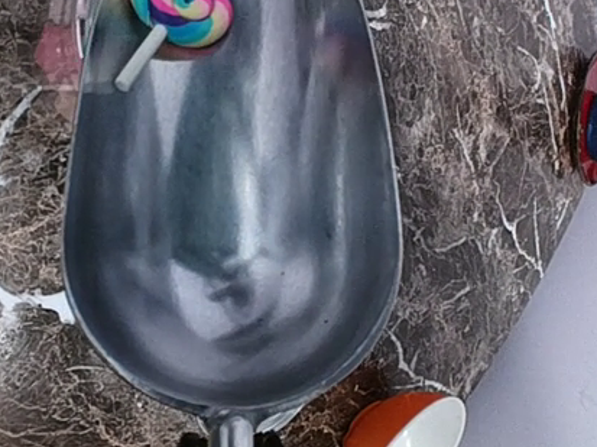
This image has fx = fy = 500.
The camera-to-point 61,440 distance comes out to 220mm.
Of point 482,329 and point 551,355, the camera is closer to point 482,329.
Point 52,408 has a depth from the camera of 213mm.
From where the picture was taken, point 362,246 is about 90mm away.
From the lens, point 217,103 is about 101mm away.
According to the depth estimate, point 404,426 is 313mm from the camera.
